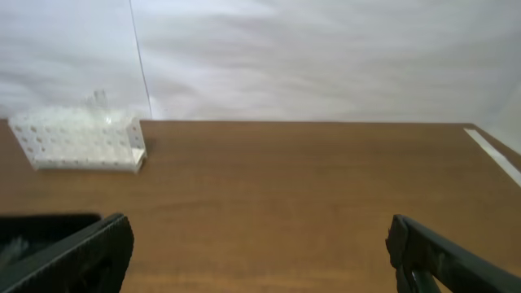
- If I poke the rack at column 77, row 138 on its left side, will it slide toward the centre of the photo? Format: JSON
- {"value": "yes"}
- Should an alarm that triggers when the upright tube at column 99, row 98 is right of the gripper in the camera view stay silent? Format: JSON
- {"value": "yes"}
